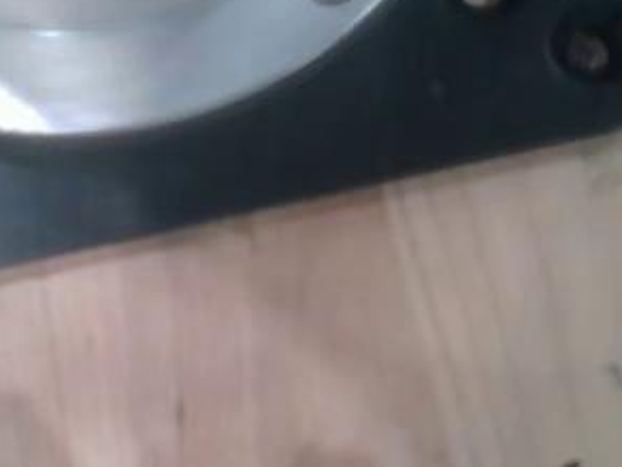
Question: How far apart, point to point, are the spot at x=320, y=448 and the black plate at x=224, y=156? Give it in millimeters. Leave out the unit.
Answer: 43

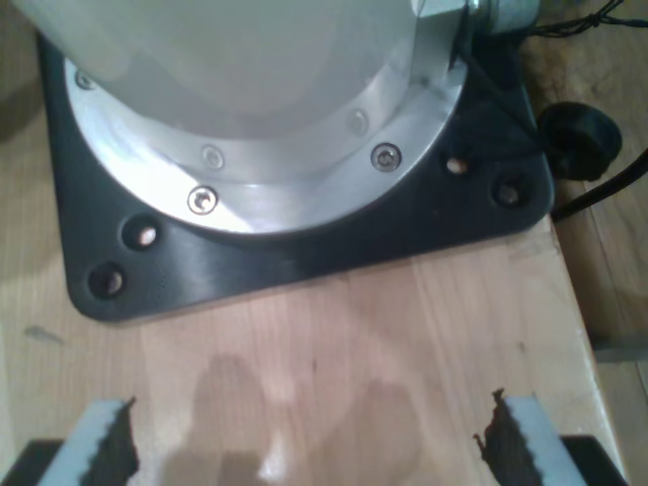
Question: How far apart, point to point, are the spot at x=352, y=89 and the black base plate at x=263, y=268? Give it in millimeters. Leave out the unit.
Answer: 63

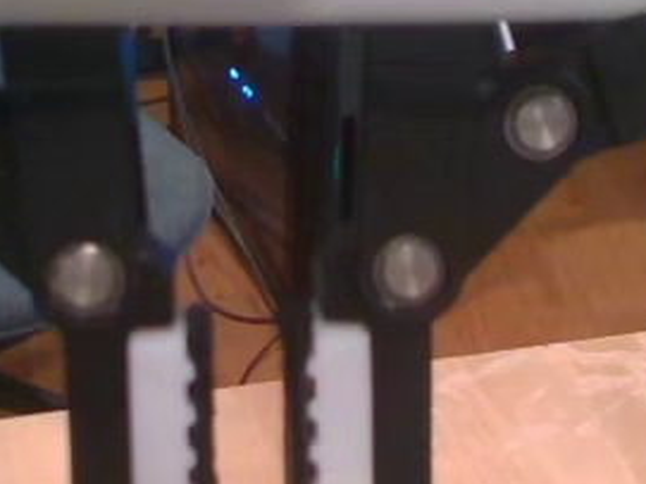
Question: How far apart, point to point, are the spot at x=230, y=98 and the spot at x=263, y=358? Give it in millimeters. Leave out the unit.
Answer: 362

